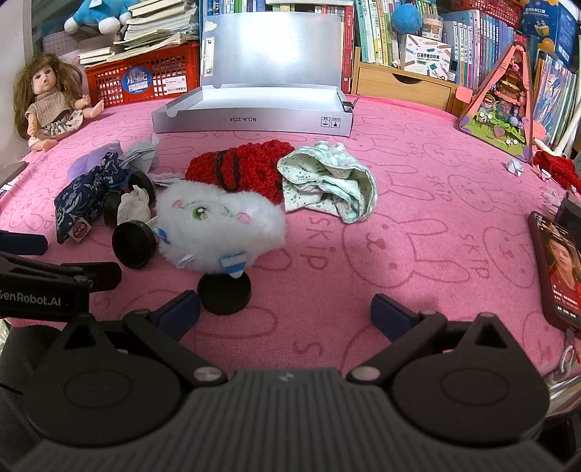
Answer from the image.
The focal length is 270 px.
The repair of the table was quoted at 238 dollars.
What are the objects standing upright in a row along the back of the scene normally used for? Reading
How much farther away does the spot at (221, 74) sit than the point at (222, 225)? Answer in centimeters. 36.8 cm
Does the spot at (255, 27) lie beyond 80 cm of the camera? nope
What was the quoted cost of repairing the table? The quoted cost of repairing the table was 238 dollars.
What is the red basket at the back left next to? The red basket is next to a doll with brown hair.
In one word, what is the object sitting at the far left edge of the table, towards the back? Doll
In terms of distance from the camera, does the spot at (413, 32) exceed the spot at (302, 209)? yep
